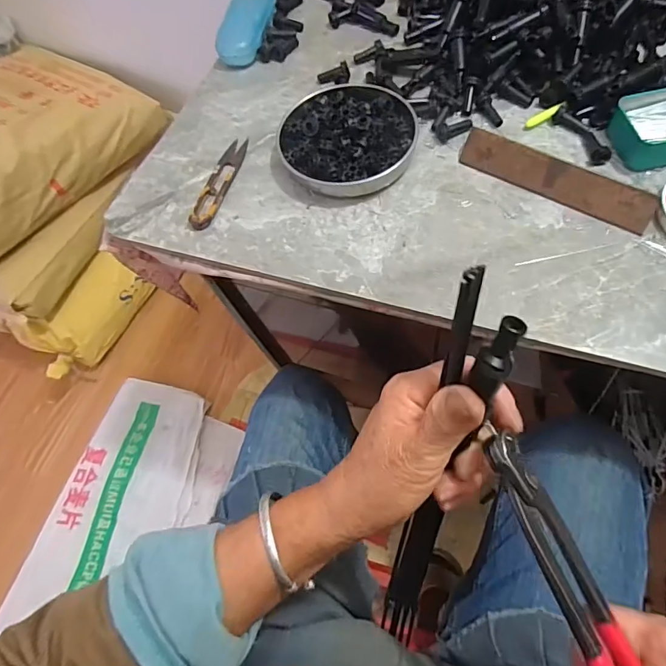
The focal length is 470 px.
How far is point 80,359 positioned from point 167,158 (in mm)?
899

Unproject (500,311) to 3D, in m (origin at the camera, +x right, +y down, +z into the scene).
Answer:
(0.141, -0.019, 0.377)

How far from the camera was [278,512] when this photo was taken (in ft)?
0.96

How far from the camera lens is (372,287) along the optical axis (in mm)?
407

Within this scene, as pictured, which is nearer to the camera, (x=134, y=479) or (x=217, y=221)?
(x=217, y=221)

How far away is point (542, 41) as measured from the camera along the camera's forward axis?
17.76 inches

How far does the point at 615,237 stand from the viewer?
15.27 inches

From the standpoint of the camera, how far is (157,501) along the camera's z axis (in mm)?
1158

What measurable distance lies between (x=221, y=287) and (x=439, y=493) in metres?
0.47

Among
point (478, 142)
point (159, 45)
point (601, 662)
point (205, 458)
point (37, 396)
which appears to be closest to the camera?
point (601, 662)

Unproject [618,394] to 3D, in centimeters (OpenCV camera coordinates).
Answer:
(66.2, 13.8, 103.8)

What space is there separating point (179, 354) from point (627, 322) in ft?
3.86

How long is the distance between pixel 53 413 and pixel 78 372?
0.382 feet

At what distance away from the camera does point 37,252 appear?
1.13 meters

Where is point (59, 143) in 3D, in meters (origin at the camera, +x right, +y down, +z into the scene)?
(-0.589, -0.421, 1.051)

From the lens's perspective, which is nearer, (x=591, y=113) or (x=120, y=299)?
(x=591, y=113)

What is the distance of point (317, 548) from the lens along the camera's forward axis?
0.28 meters

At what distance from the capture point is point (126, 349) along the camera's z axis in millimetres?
1362

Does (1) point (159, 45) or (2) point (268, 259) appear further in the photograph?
(1) point (159, 45)

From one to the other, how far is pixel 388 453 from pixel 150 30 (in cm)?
180.2

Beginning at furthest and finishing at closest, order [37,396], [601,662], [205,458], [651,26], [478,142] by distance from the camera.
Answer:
1. [37,396]
2. [205,458]
3. [651,26]
4. [478,142]
5. [601,662]

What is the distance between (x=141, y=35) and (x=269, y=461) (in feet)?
5.30

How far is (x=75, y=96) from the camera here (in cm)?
112.0
